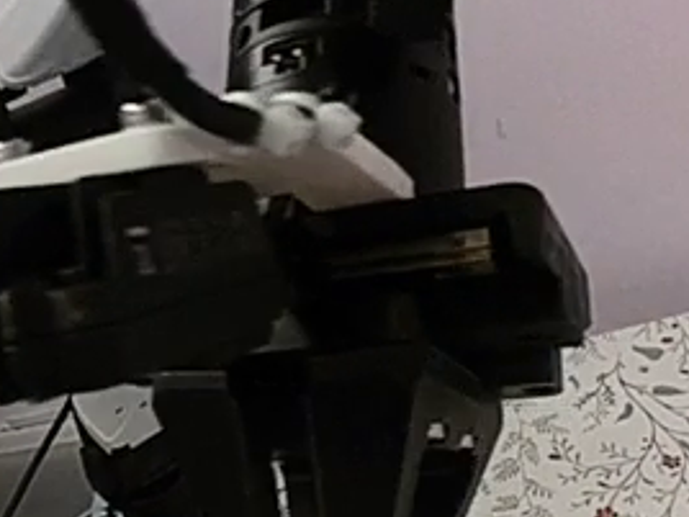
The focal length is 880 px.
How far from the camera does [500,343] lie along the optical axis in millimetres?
175

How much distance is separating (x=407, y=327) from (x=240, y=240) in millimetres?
48

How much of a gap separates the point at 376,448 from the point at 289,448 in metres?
0.031

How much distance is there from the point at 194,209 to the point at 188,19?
636mm

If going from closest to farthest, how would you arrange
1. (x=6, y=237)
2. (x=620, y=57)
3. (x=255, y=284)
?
(x=6, y=237) → (x=255, y=284) → (x=620, y=57)

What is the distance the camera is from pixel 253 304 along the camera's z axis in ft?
0.388

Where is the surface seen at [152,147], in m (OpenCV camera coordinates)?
(-0.023, -0.013, 0.105)

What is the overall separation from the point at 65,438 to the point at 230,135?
31.51 inches

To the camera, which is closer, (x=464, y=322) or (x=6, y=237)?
(x=6, y=237)

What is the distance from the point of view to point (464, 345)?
0.172 metres

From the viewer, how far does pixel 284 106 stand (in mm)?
122

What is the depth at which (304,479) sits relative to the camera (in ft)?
0.637

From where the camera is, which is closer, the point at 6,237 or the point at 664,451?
the point at 6,237

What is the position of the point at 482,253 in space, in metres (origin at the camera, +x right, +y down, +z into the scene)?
(0.025, -0.001, 0.156)

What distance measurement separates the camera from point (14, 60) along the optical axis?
0.363 meters

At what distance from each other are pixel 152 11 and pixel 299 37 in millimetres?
553

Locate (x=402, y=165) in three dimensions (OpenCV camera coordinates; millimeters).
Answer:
(12, -19, 179)

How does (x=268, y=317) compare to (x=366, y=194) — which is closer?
(x=268, y=317)

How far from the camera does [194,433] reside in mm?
167

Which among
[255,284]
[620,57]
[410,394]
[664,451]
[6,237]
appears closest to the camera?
[6,237]

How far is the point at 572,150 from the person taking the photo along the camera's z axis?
0.785 metres

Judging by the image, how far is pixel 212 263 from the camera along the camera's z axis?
11.0 centimetres

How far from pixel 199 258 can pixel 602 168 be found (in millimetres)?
739
